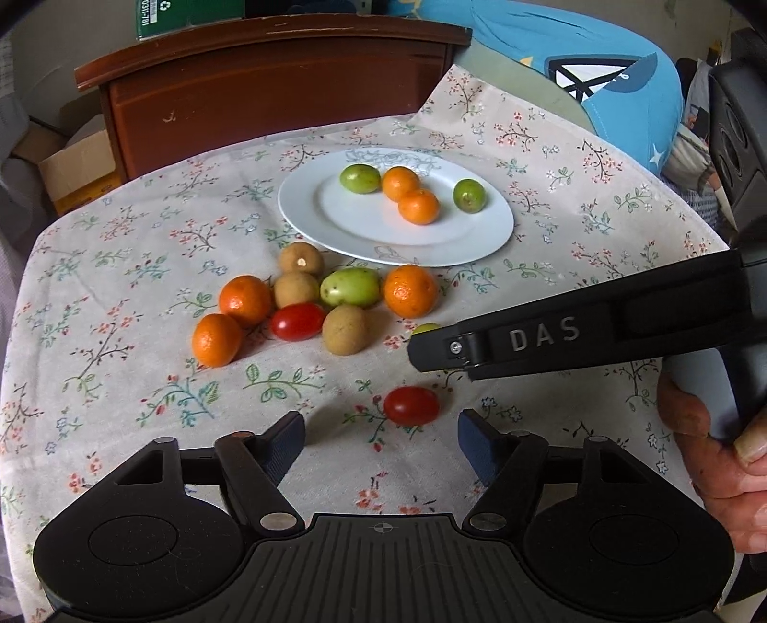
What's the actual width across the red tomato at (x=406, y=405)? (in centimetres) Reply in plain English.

The breadth of the red tomato at (x=406, y=405) is about 1.9 centimetres.

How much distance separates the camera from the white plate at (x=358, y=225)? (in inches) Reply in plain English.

The white plate at (x=358, y=225) sits 10.6 inches from the camera.

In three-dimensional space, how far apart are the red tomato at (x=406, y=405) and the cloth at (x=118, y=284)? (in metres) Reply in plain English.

Going straight from the red tomato at (x=406, y=405) to the cloth at (x=118, y=284) covers 0.231 metres.

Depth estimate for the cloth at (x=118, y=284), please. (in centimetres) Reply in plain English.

Along the camera's viewing axis, the cloth at (x=118, y=284) is 21.7 centimetres out.

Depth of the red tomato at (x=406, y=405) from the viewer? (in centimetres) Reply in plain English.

From the viewpoint of this photo, the red tomato at (x=406, y=405) is 16.5 centimetres away.

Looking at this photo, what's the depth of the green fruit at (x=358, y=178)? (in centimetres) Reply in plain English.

The range from the camera to the green fruit at (x=358, y=178) is 28.8 centimetres.

